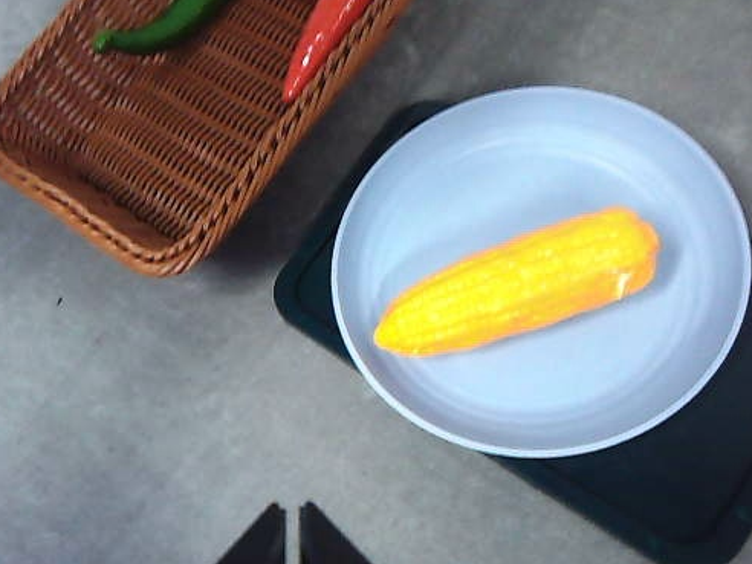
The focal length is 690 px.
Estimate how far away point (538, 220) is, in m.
0.379
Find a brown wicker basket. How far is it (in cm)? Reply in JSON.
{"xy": [150, 138], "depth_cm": 45.4}
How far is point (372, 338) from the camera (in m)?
0.365
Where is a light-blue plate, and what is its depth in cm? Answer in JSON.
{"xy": [506, 162], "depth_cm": 39.0}
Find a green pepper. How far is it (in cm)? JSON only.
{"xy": [162, 23], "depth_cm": 44.9}
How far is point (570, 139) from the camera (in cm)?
37.8
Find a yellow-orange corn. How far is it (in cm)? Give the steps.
Pixel: (520, 282)
Edge pixels: (500, 244), (531, 330)
Apparent span = √((531 - 500)² + (330 - 244)²) = 91 px
Actual span ≈ 4.5 cm
Depth = focal length · actual span / apparent span = 690 · 4.5 / 91 = 34.1 cm
